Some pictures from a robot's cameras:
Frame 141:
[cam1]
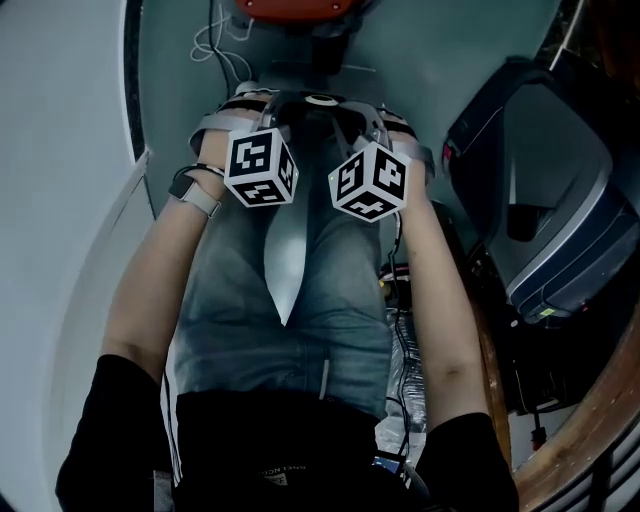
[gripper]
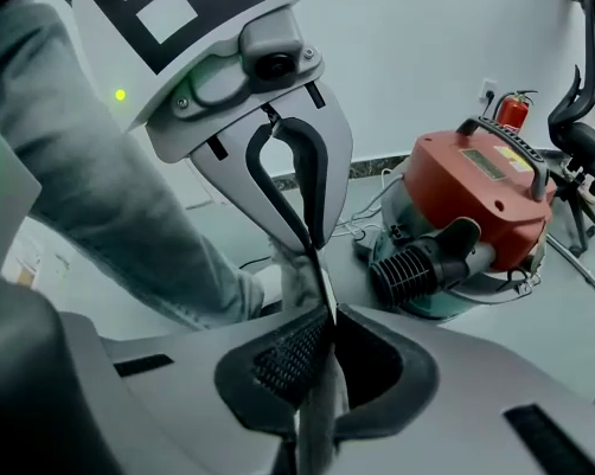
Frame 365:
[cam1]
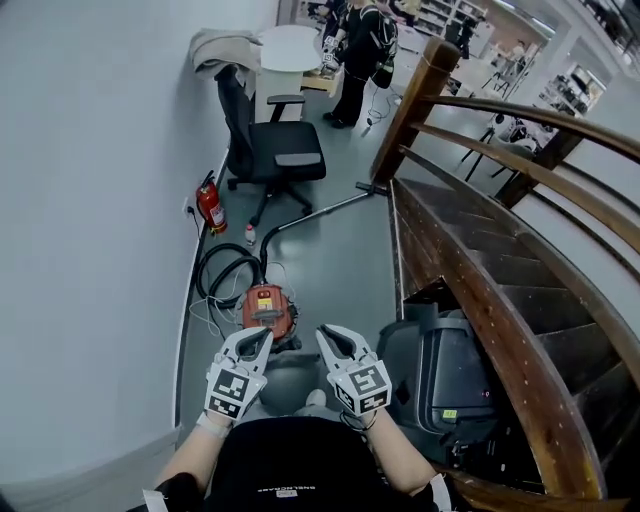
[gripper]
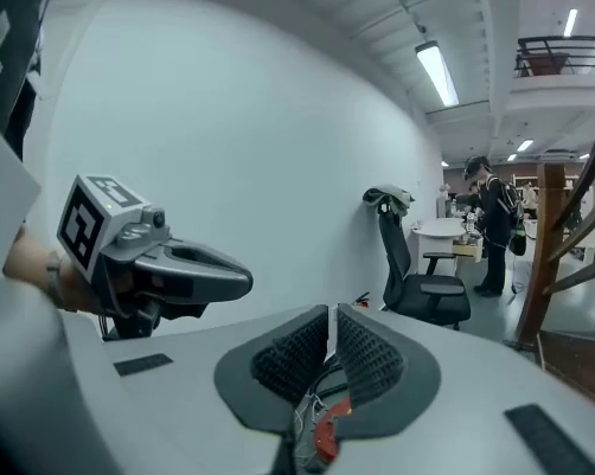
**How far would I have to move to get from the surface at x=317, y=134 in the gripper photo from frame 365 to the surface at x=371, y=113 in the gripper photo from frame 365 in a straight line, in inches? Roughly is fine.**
approximately 30 inches

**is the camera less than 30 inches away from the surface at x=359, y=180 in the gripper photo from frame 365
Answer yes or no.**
no

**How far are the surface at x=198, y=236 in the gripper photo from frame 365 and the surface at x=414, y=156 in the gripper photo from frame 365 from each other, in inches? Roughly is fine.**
approximately 95 inches

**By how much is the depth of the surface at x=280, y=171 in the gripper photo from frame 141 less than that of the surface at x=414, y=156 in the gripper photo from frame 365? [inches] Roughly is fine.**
41 inches

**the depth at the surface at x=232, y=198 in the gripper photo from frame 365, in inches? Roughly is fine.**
approximately 30 inches

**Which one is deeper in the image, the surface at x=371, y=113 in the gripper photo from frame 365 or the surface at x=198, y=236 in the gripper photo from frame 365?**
the surface at x=371, y=113 in the gripper photo from frame 365

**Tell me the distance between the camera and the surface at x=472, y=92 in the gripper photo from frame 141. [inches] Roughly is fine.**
approximately 15 inches

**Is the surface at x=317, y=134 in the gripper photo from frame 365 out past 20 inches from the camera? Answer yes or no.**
yes

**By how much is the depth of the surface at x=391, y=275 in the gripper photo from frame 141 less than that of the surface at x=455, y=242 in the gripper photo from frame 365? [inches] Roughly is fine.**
45 inches

